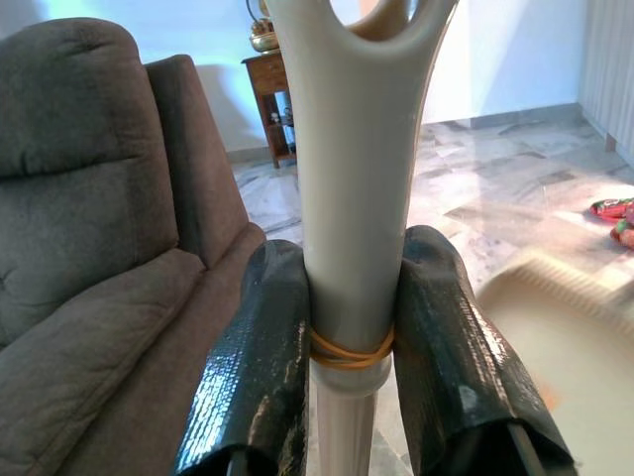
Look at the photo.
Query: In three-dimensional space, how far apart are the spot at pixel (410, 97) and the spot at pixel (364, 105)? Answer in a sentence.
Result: Going straight from the spot at pixel (410, 97) to the spot at pixel (364, 105) covers 0.3 inches.
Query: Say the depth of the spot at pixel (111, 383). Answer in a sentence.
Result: The photo places the spot at pixel (111, 383) at a depth of 20.0 inches.
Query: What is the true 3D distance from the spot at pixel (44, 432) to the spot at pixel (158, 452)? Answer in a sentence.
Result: The spot at pixel (158, 452) lies at a distance from the spot at pixel (44, 432) of about 7.5 inches.
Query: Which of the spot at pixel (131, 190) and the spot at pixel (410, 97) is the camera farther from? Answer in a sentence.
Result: Between the spot at pixel (131, 190) and the spot at pixel (410, 97), the greater distance from the camera belongs to the spot at pixel (131, 190).
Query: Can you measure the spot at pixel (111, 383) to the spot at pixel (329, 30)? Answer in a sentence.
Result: In the real scene, the spot at pixel (111, 383) and the spot at pixel (329, 30) are separated by 22.4 inches, point to point.
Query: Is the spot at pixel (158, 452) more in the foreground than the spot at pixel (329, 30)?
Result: No.
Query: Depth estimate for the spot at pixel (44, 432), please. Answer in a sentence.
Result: The range from the camera to the spot at pixel (44, 432) is 17.0 inches.
